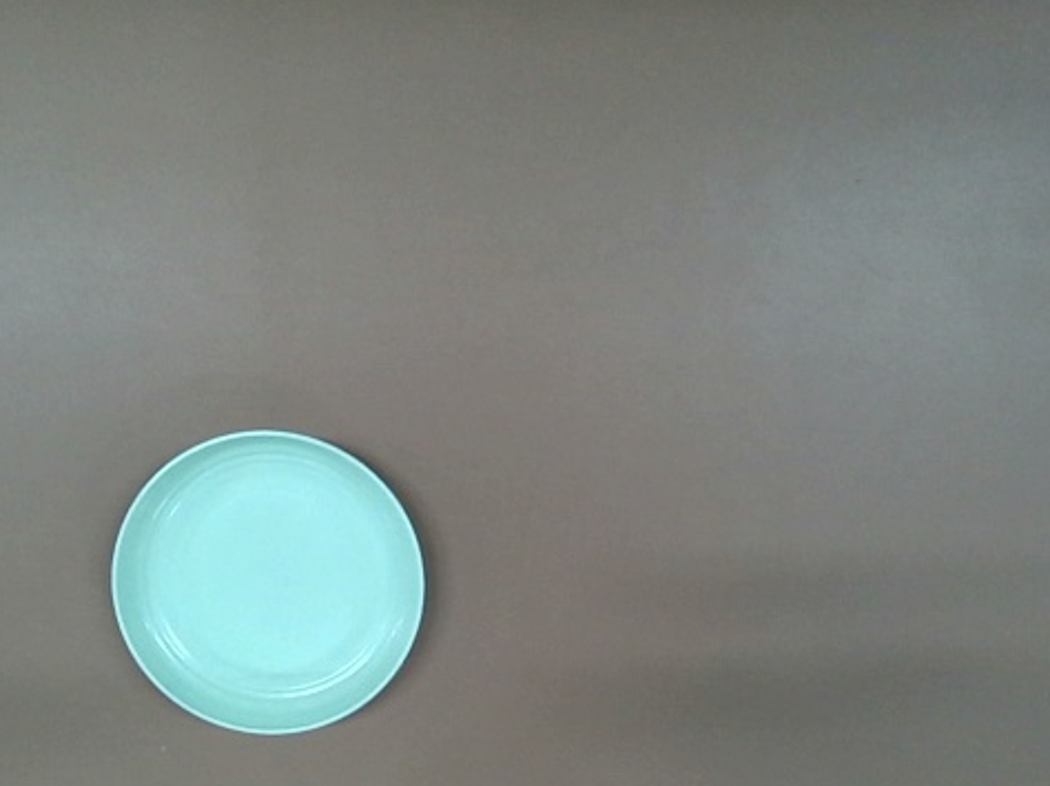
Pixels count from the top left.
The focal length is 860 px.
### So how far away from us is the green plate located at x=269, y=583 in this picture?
Seen from the camera, the green plate located at x=269, y=583 lies at a depth of 56.6 cm.

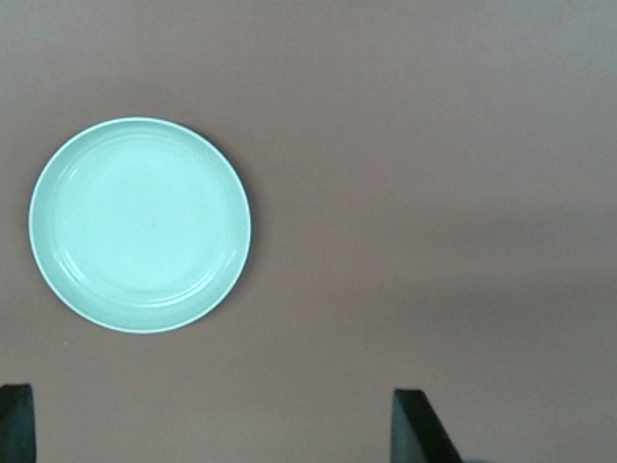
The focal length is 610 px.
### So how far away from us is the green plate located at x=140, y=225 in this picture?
Seen from the camera, the green plate located at x=140, y=225 lies at a depth of 56.6 cm.

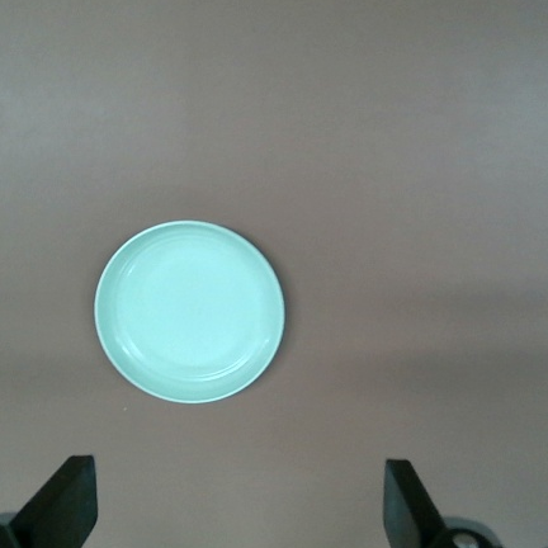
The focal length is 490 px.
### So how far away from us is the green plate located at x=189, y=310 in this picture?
Seen from the camera, the green plate located at x=189, y=310 lies at a depth of 53.6 cm.

